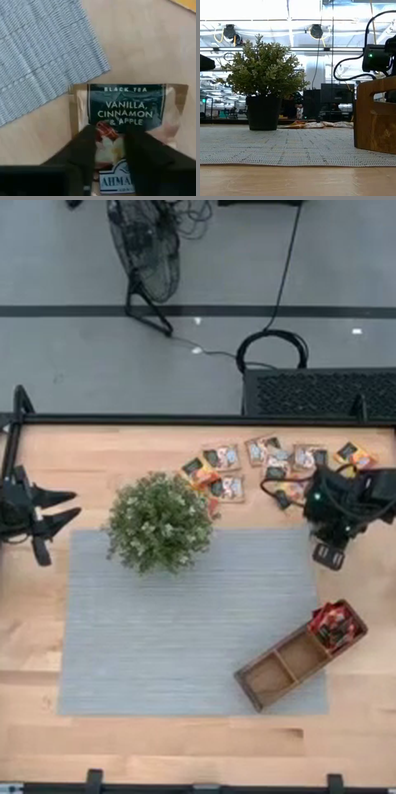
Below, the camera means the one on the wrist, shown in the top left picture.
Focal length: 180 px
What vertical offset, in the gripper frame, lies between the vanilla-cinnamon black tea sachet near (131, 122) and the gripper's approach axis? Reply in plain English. Move 1.4 cm up.
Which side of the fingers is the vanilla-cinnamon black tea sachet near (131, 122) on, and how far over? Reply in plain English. It's 0.9 cm right.
